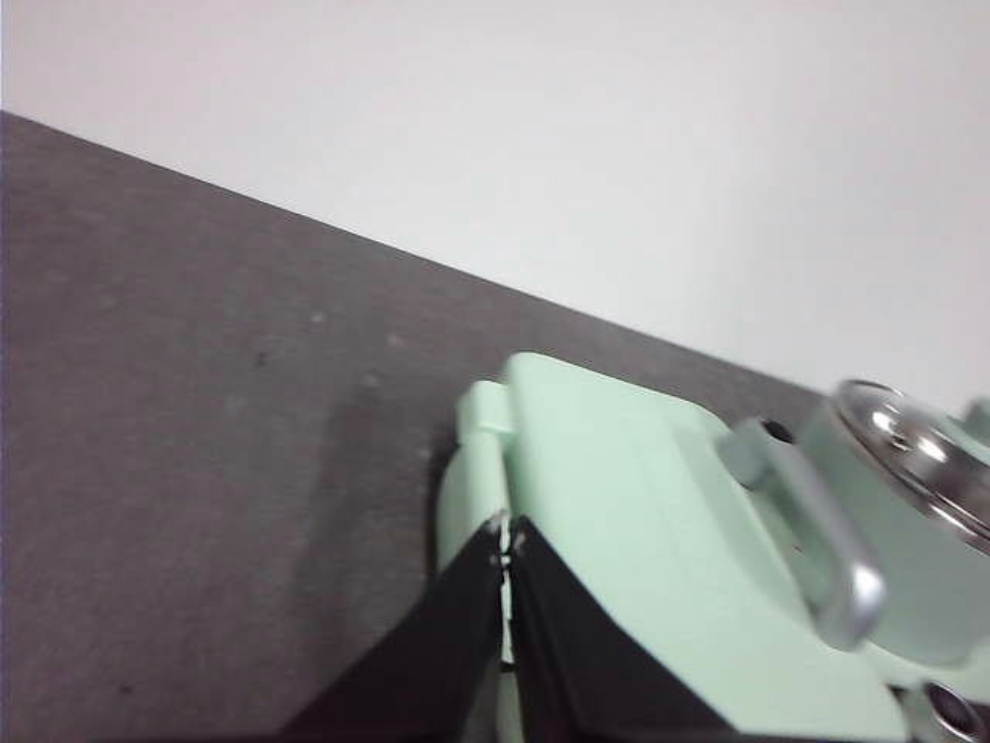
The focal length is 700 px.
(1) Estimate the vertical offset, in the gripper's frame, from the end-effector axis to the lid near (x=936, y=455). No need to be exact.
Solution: It's 5 in down.
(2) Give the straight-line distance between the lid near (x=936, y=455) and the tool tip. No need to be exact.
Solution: 15 in, roughly.
